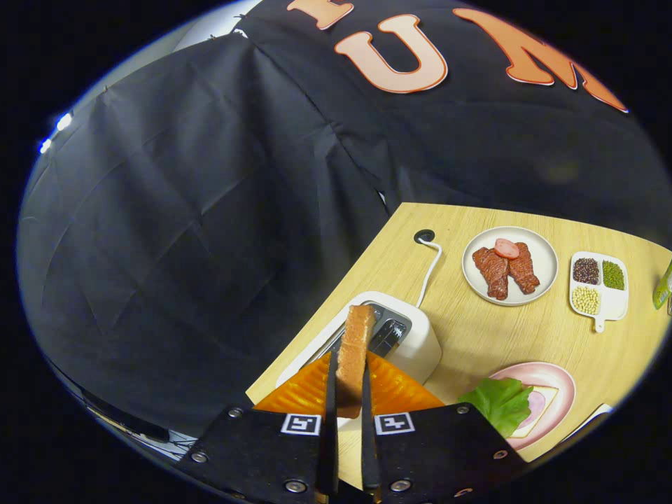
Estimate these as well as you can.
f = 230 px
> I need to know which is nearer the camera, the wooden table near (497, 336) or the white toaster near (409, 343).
the white toaster
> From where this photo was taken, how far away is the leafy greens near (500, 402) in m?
0.177 metres
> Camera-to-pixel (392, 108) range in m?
0.623 metres
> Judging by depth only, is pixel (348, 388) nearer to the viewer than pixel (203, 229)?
yes
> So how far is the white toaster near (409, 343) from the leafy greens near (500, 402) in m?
0.188 metres
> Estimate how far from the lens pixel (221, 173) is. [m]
0.685 metres
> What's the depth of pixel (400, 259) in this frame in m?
0.558 metres
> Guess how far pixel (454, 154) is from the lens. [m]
0.607 metres
